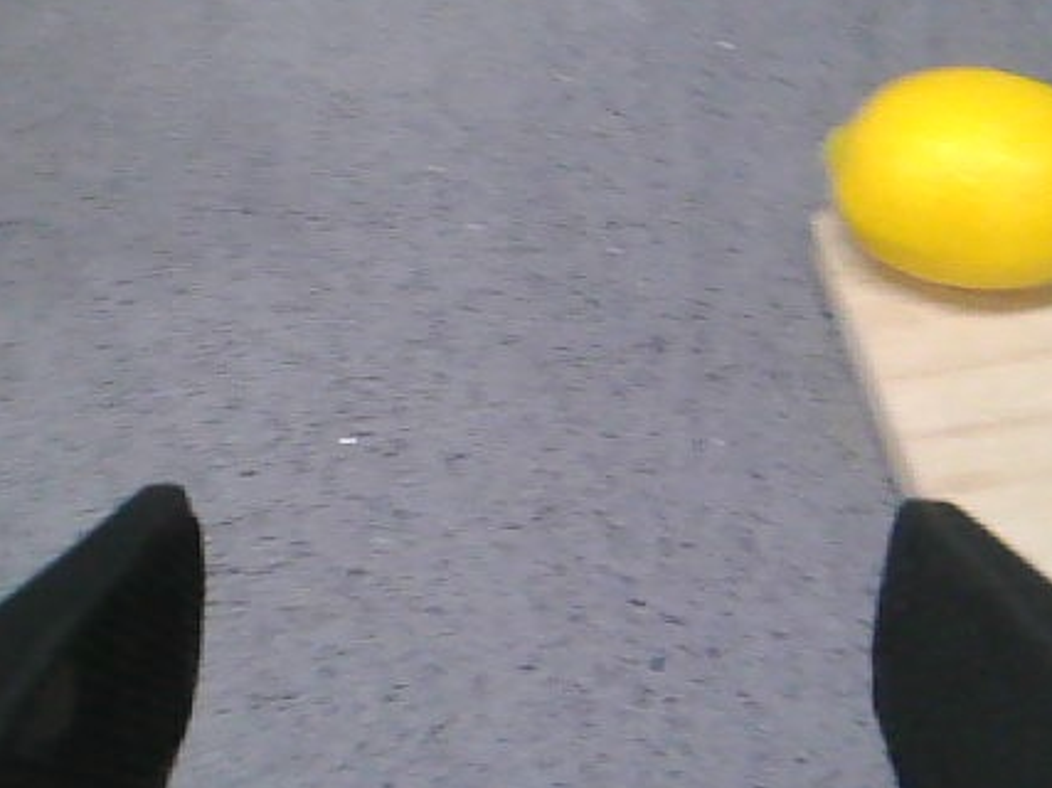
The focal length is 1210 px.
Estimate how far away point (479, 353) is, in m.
0.404
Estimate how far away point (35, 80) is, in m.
0.555
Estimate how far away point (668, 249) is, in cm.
43.2
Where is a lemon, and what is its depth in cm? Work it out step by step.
Position in the image: (984, 178)
Endpoints: (929, 71), (1036, 285)
Size in the image = sqrt((1036 - 929)^2 + (285 - 71)^2) = 239 px
Actual size: about 7.0 cm
Depth = focal length * actual size / size in the image = 1210 * 7.0 / 239 = 35.4 cm
